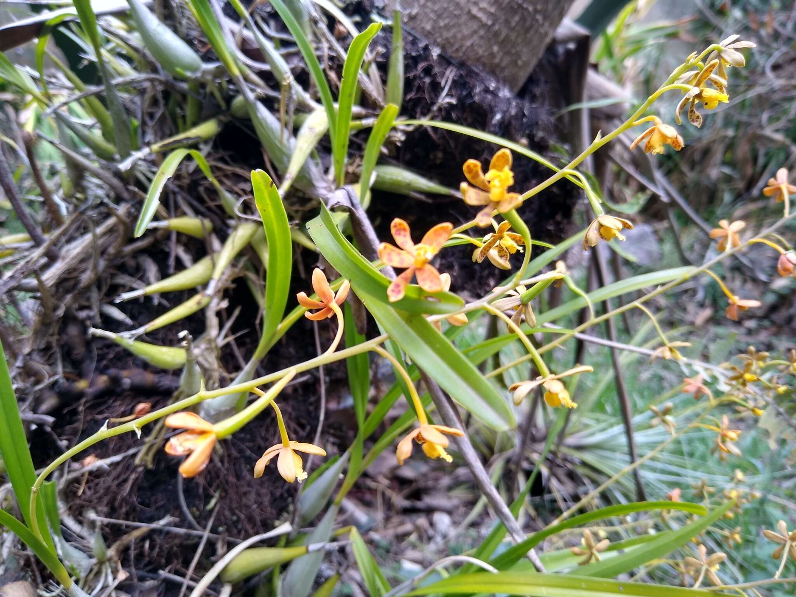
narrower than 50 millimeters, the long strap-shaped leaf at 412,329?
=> Yep
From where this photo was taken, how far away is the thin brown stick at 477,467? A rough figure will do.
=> From the viewpoint of this photo, the thin brown stick at 477,467 is 253 millimeters away.
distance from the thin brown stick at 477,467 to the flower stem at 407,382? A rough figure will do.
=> The thin brown stick at 477,467 and the flower stem at 407,382 sit about 80 millimeters from each other.
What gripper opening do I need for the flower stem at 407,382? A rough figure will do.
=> To fit around the flower stem at 407,382, the fingers should spread 3 millimeters.
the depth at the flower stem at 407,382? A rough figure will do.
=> Looking through the camera, the flower stem at 407,382 is about 206 millimeters away.
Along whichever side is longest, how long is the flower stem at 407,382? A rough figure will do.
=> The longest visible dimension of the flower stem at 407,382 is 38 millimeters.
